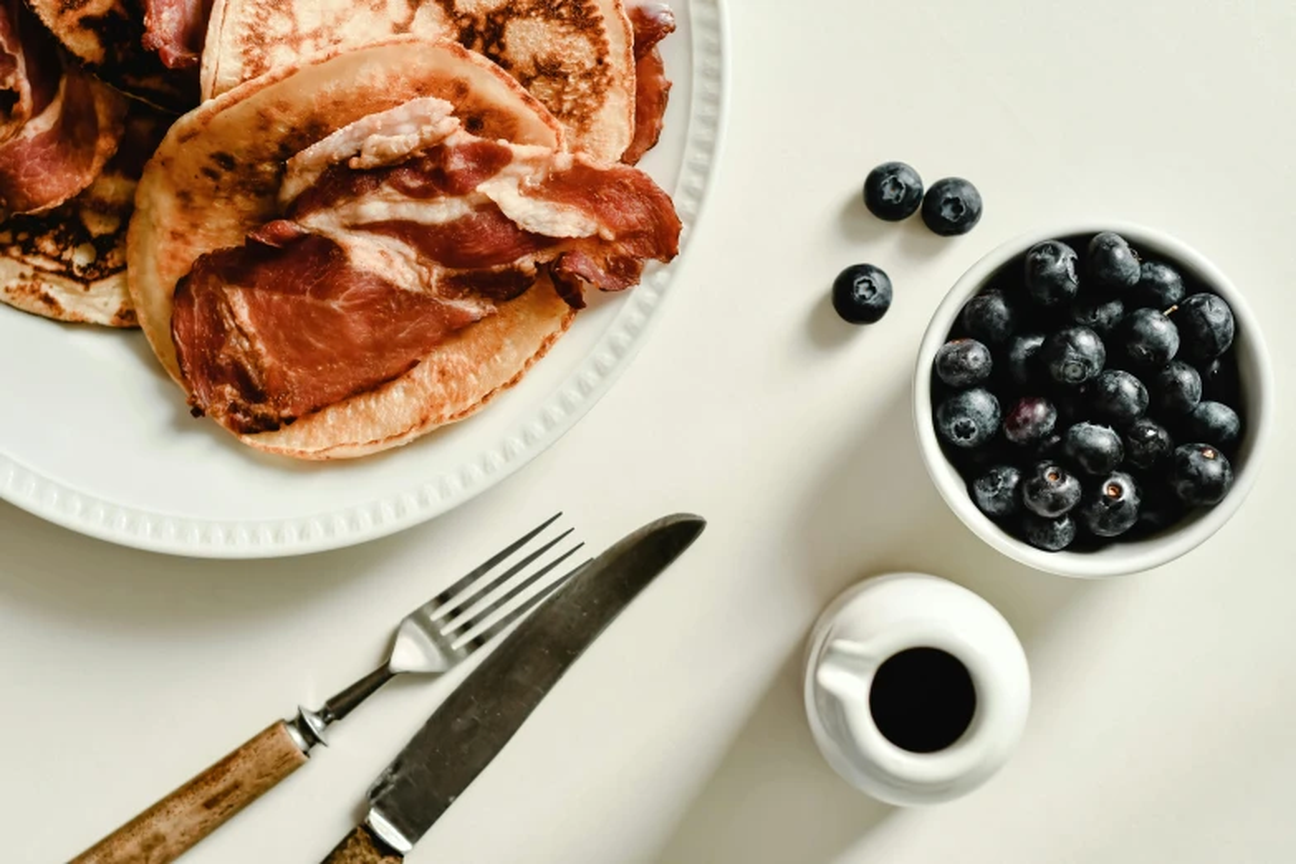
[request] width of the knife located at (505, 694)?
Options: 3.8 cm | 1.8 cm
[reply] 1.8 cm
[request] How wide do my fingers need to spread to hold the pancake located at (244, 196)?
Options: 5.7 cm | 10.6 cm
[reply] 10.6 cm
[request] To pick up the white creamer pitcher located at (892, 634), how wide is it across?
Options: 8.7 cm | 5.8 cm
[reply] 5.8 cm
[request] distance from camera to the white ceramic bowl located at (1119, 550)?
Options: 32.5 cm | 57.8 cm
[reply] 32.5 cm
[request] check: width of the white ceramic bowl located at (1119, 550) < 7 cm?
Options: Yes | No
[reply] No
